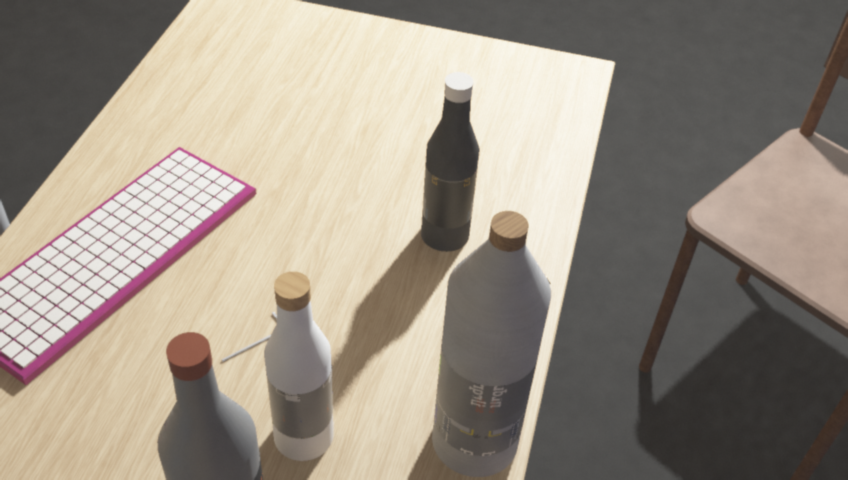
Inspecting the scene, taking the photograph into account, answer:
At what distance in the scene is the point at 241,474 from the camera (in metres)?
0.742

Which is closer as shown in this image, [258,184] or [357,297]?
[357,297]

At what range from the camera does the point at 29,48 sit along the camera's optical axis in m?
2.790

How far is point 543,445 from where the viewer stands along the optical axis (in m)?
1.957

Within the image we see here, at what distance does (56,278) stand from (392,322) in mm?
378

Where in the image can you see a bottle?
(298, 373)

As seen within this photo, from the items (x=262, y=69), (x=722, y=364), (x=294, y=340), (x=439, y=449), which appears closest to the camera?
(x=294, y=340)

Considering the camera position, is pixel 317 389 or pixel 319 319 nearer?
pixel 317 389

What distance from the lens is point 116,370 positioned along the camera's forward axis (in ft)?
3.323

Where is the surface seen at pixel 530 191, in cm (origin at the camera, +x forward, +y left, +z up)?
(123.3, -13.7, 6.2)

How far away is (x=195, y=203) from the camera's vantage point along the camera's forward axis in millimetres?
1165

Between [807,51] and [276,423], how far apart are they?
255.7 cm

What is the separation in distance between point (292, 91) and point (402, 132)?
0.575 ft

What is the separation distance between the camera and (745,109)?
9.037 feet

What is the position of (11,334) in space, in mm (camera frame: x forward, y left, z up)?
(1017, 436, -100)

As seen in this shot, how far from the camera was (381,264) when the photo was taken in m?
1.134

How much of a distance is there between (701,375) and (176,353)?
1645 millimetres

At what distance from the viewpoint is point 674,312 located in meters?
2.218
